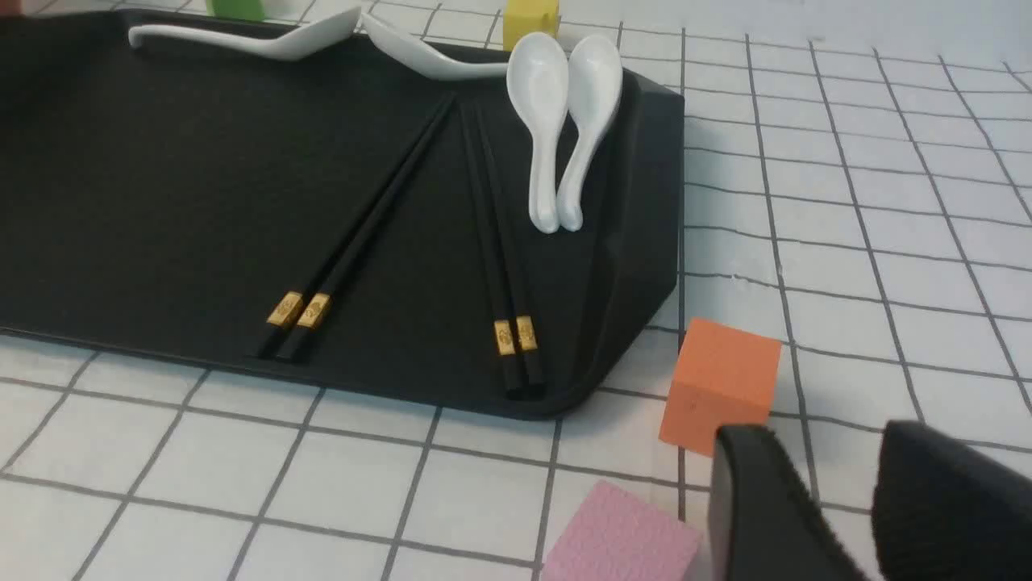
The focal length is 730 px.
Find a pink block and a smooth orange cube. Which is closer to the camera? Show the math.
Pink block: pixel (622, 537), depth ≈ 22.2 cm
Smooth orange cube: pixel (720, 382), depth ≈ 26.4 cm
Compare the depths: 22.2 < 26.4
Closer: pink block
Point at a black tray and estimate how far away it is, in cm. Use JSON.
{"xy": [161, 202], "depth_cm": 37.2}
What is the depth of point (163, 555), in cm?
24.4
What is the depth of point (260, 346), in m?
0.30
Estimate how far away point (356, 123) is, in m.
0.43
